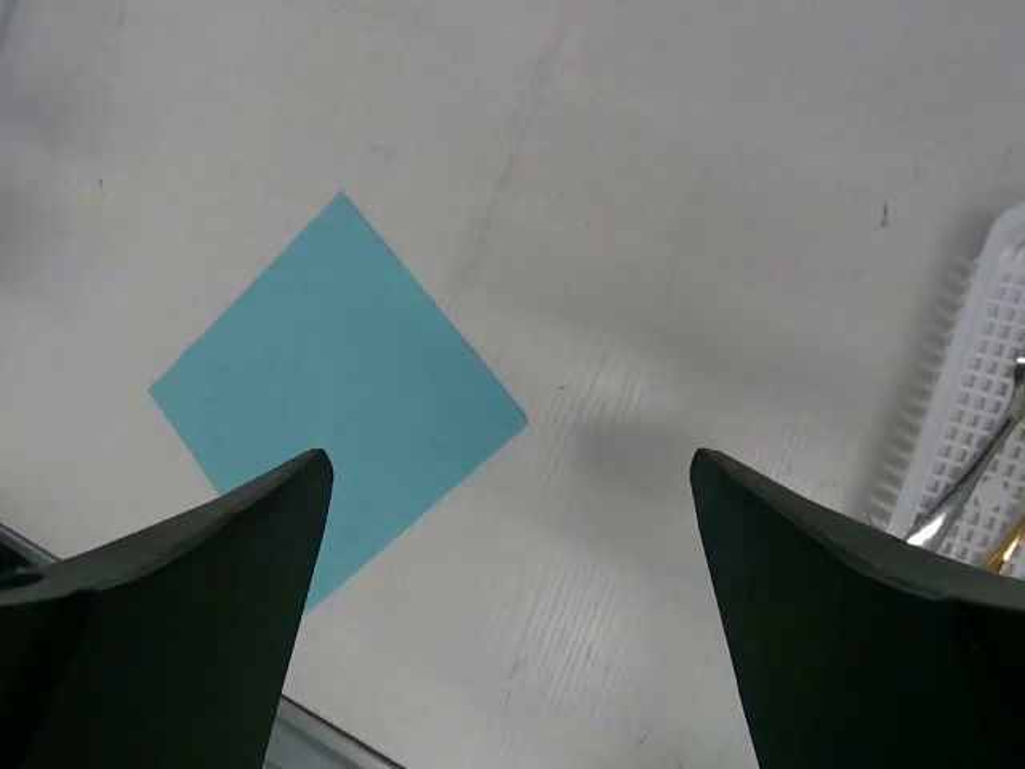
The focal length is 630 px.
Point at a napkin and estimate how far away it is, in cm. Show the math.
Position in the image: (337, 385)
Edge pixels: (217, 492), (436, 306)
Size in the image = √((436 − 217)² + (492 − 306)²) = 287 px
True size ≈ 20.0 cm
Distance = focal length × true size ÷ size in the image = 630 × 20.0 ÷ 287 = 43.9 cm
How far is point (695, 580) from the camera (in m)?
0.351
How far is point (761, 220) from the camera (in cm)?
35.2
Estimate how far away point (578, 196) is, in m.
0.377
